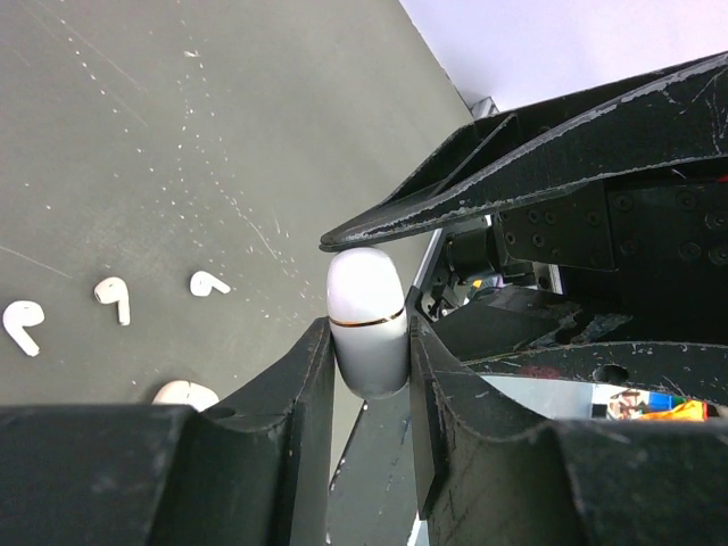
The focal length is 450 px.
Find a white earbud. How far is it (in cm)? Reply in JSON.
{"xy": [21, 315], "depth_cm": 24.7}
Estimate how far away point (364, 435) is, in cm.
42.4
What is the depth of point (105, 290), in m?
0.28
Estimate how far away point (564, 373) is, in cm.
14.2
